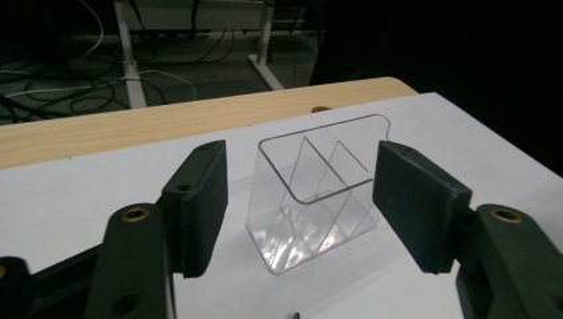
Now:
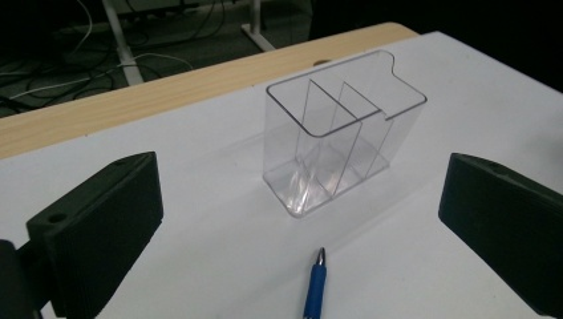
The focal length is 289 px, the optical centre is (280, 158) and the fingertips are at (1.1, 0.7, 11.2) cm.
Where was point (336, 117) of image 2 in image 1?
[324, 180]
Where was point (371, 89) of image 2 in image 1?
[363, 151]
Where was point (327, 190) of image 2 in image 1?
[310, 247]
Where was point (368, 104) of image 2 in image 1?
[358, 166]
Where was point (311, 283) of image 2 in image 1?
out of view
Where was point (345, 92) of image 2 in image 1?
[338, 151]
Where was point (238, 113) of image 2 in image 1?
[230, 152]
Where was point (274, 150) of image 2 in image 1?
[260, 197]
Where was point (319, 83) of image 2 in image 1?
[312, 141]
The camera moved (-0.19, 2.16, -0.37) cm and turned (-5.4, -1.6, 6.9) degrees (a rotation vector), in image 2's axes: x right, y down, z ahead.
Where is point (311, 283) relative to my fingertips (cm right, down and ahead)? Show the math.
In image 1: out of view, so can't triangulate
Depth by eye ≈ 20.5 cm
Right of the camera = (x − centre x) × depth ÷ focal length = (311 − 280) × 20.5 ÷ 289 = 2.2 cm
Down from the camera = (y − centre y) × depth ÷ focal length = (283 − 158) × 20.5 ÷ 289 = 8.9 cm
Offset = (right, down, depth) − fingertips = (2.2, 8.9, 20.5) − (1.1, 0.7, 11.2) = (1.1, 8.2, 9.3) cm
Would the fingertips close on that exact spot? no
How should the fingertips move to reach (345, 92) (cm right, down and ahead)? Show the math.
In image 1: (338, 151)
Lens distortion: small
With the camera's turn undone = (338, 151) rotated by (5.4, 1.6, -6.9) degrees = (344, 116)
Disparity in y = 116 − 92 = 24 px
Pixels from centre = 116 − 158 = -42 px
Depth = (focal length × move down − pixels from centre × move ahead) ÷ disparity = (289 × 2.16 − (-42) × (-0.37)) ÷ 24 = (624.24 − 15.54) ÷ 24 = 608.7 ÷ 24 = 25.4 cm
Right of the camera ≈ 5.8 cm
Down from the camera ≈ -5.9 cm
Offset = (right, down, depth) − fingertips = (5.8, -5.9, 25.4) − (1.1, 0.7, 11.2) = (4.7, -6.6, 14.2) cm
Would the fingertips close on that exact spot? no
